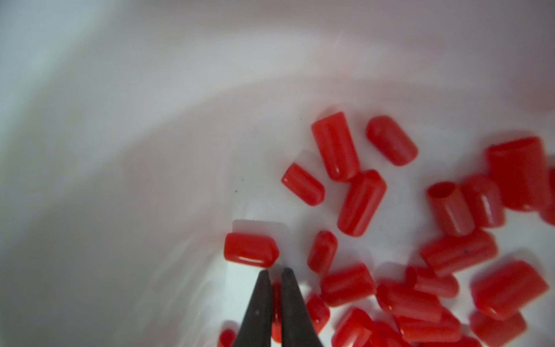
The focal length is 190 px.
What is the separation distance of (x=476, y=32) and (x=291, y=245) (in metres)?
0.09

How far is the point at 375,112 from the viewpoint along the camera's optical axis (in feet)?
0.22

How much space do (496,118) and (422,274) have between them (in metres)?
0.06

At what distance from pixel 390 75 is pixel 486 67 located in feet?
0.09

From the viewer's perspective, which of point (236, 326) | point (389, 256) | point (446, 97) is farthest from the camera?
point (236, 326)

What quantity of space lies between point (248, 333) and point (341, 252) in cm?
4.9

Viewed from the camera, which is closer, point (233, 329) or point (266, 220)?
point (266, 220)

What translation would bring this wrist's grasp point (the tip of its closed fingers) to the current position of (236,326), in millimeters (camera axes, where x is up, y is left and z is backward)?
(-33, 22, -16)

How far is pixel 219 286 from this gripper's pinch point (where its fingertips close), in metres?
0.03

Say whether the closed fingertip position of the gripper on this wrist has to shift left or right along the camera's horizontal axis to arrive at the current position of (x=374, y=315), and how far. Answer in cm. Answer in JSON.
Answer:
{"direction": "right", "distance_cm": 4.8}

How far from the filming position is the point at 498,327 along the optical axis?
0.08 meters

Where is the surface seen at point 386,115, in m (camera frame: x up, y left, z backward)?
(0.017, -0.038, -0.067)

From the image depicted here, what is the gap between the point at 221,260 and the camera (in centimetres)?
9.7

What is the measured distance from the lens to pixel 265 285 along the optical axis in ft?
0.27

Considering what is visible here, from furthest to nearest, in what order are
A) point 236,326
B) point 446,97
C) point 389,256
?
point 236,326, point 389,256, point 446,97

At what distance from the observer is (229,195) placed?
0.09 m

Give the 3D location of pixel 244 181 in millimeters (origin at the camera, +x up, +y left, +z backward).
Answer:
(-5, 13, -84)

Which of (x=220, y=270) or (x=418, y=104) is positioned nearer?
(x=418, y=104)

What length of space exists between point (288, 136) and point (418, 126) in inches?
1.83

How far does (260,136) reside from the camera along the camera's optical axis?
7.7cm

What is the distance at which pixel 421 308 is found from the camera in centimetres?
8.0

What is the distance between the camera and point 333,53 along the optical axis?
0.215ft

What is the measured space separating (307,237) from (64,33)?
12.9cm

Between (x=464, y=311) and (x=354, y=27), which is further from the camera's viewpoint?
(x=464, y=311)

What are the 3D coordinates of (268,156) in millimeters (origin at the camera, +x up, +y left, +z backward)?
(5, 2, -79)

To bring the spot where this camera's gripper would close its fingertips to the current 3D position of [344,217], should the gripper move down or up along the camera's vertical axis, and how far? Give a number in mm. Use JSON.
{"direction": "up", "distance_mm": 33}

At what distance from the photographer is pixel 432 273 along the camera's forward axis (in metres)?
0.08
